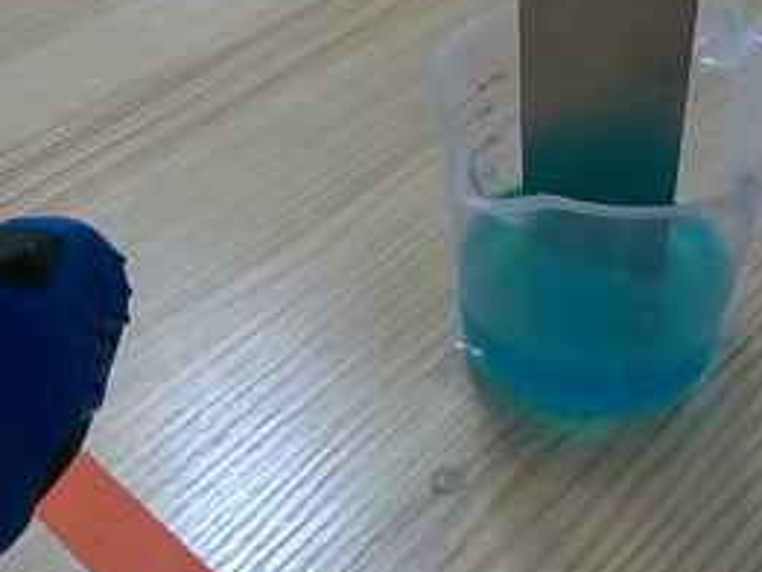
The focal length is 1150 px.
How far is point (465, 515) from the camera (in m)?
0.288
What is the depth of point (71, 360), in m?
0.102
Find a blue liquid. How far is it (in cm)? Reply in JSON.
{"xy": [588, 313], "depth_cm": 27.8}
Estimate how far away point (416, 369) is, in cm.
32.3
